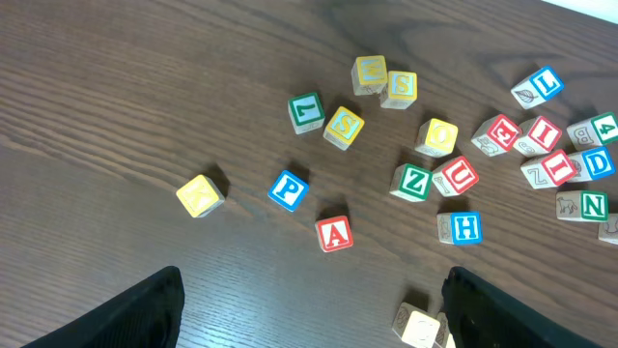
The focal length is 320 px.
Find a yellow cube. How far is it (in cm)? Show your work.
Pixel: (344, 127)
Edges: (333, 143), (353, 113)
Size in the image = sqrt((353 - 333)^2 + (143 - 113)^2) = 36 px
True size ≈ 3.7 cm
Distance = focal length * true size / size in the image = 320 * 3.7 / 36 = 32.9 cm
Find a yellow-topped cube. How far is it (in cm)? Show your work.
Pixel: (370, 76)
Edges: (367, 56), (371, 94)
Size in the image = sqrt((371 - 367)^2 + (94 - 56)^2) = 38 px
True size ≈ 3.9 cm
Distance = focal length * true size / size in the image = 320 * 3.9 / 38 = 32.8 cm
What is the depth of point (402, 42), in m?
0.364
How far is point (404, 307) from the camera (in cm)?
31.4
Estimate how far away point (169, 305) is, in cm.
9.0
